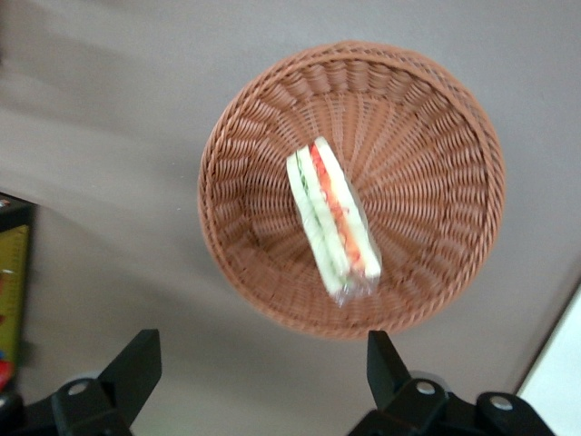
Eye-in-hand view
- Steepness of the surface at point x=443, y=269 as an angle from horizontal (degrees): 61
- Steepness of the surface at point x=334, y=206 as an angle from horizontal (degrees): 41
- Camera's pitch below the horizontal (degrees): 74
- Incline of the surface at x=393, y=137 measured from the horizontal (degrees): 6
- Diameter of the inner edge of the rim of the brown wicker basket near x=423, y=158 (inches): 10.8
